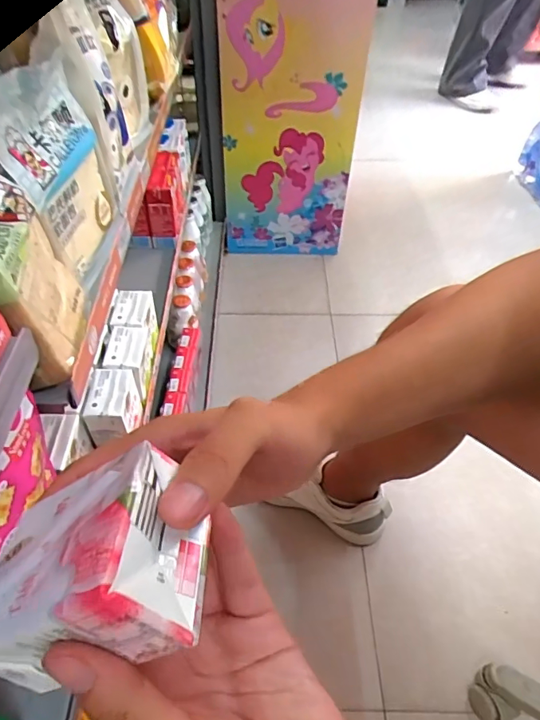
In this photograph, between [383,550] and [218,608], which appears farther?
[383,550]

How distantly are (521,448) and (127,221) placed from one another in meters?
0.431

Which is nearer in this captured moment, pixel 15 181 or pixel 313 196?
pixel 15 181

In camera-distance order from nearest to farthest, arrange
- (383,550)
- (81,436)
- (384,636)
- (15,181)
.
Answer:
1. (15,181)
2. (81,436)
3. (384,636)
4. (383,550)

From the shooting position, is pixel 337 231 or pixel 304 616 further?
pixel 337 231

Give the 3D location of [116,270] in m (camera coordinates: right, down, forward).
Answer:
(-0.148, -0.086, 0.460)

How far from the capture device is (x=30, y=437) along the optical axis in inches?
12.83

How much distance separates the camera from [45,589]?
0.151 m

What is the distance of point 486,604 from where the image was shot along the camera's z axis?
0.762 meters

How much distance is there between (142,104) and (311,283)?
0.740m

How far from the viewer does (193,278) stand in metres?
0.984

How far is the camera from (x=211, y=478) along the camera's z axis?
0.591 feet

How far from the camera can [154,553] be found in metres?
0.161

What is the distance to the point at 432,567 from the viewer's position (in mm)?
797

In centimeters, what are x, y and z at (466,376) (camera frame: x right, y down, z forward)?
(12.0, 1.0, 30.0)

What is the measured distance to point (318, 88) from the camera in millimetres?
1097

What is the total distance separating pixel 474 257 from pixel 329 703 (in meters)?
1.681

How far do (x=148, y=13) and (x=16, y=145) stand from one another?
41.5 centimetres

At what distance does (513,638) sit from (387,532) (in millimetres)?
231

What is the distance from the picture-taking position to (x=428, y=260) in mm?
1606

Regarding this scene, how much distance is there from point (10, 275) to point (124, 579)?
21.7 centimetres

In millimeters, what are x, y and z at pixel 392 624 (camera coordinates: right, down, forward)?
(190, 413, 739)

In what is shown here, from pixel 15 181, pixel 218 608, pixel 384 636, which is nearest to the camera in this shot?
pixel 218 608
